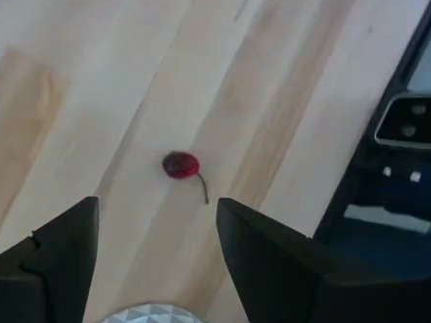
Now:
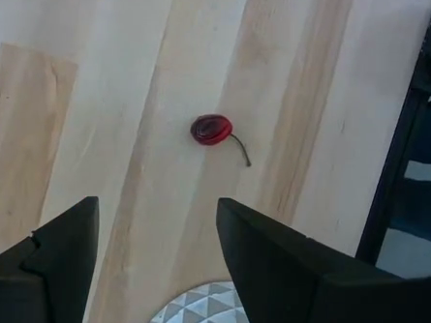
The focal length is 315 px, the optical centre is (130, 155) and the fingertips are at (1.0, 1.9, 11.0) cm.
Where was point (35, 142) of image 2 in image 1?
[18, 143]
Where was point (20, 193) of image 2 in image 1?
out of view
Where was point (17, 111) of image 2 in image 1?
[8, 112]
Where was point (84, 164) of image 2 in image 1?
[60, 173]
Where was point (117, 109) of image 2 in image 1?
[100, 129]
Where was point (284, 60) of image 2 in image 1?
[254, 116]
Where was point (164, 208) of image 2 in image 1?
[123, 228]
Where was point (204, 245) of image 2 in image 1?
[152, 268]
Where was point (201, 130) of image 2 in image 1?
[171, 163]
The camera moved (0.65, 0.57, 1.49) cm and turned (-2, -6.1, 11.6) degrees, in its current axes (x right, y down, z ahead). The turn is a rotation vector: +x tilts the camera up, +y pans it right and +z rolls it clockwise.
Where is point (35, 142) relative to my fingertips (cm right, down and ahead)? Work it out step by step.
Match in image 1: (18, 143)
Lens distortion: small
Corrected for the turn = (18, 143) rotated by (2, 6.1, -11.6) degrees = (53, 151)
Shift in x = 53 − 35 = 18 px
Pixels from centre = 53 − 130 = -77 px
Depth = (focal length × move right − pixels from centre × move ahead) ÷ shift = (315 × 0.65 − (-77) × 1.49) ÷ 18 = (204.75 − (-114.73)) ÷ 18 = 319.48 ÷ 18 = 17.7 cm
Right of the camera = (x − centre x) × depth ÷ focal length = (35 − 130) × 17.7 ÷ 315 = -5.3 cm
Down from the camera = (y − centre y) × depth ÷ focal length = (142 − 155) × 17.7 ÷ 315 = -0.7 cm
From the fingertips = (right, down, depth) − fingertips = (-5.3, -0.7, 17.7) − (1.0, 1.9, 11.0) = (-6.3, -2.6, 6.7) cm
If I closed now, would that point be between the fingertips? no
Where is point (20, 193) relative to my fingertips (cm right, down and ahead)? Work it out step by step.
Match in image 1: out of view, so can't triangulate
Estimated depth ≈ 18.2 cm
Right of the camera = (x − centre x) × depth ÷ focal length = (20 − 130) × 18.2 ÷ 315 = -6.4 cm
Down from the camera = (y − centre y) × depth ÷ focal length = (193 − 155) × 18.2 ÷ 315 = 2.2 cm
From the fingertips = (right, down, depth) − fingertips = (-6.4, 2.2, 18.2) − (1.0, 1.9, 11.0) = (-7.4, 0.3, 7.2) cm
If I closed now, would that point be between the fingertips? no
